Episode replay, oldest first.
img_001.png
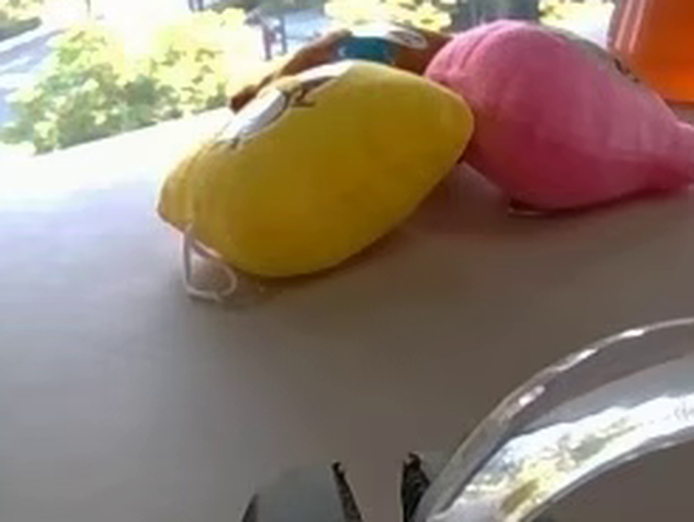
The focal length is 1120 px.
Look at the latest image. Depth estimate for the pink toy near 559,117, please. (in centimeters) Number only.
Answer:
40.0
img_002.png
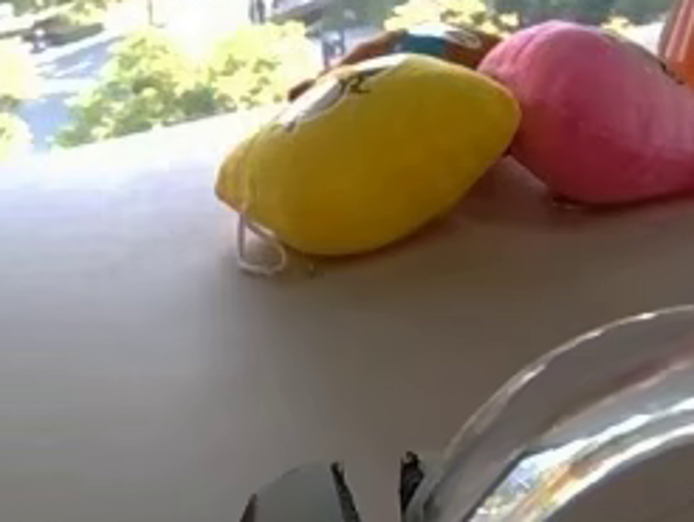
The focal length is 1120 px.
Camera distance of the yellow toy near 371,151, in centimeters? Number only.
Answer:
39.5
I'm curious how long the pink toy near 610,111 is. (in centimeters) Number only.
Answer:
9.1
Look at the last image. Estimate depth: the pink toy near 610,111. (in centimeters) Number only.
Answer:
40.5
